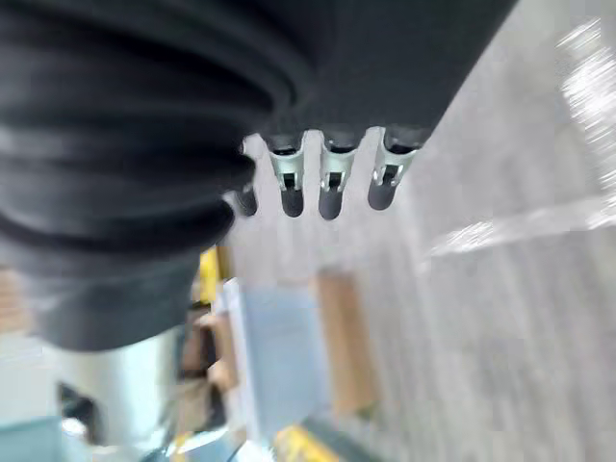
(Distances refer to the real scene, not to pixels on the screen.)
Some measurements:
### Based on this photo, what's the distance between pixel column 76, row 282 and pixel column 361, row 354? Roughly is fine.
1.11 m

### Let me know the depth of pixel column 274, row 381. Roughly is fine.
1.03 m

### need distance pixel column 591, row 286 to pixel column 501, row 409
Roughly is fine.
0.34 m

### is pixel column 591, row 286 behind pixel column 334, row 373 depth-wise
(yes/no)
No

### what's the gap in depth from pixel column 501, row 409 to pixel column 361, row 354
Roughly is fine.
0.39 m

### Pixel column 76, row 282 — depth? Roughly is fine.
0.08 m

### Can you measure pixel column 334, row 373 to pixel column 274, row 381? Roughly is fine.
0.23 m

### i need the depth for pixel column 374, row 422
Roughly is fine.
1.05 m

